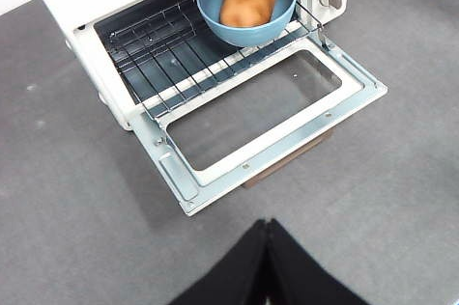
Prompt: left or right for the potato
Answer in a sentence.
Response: The answer is left.

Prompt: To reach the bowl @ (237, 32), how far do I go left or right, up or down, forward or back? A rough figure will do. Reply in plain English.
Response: 35 millimetres to the left, 16 millimetres up and 418 millimetres forward to reach the bowl.

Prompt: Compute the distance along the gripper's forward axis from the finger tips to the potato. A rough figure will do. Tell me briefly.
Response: About 443 millimetres.

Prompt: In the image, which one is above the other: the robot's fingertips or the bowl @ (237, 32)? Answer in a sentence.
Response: In the image, the bowl @ (237, 32) is above the robot's fingertips.

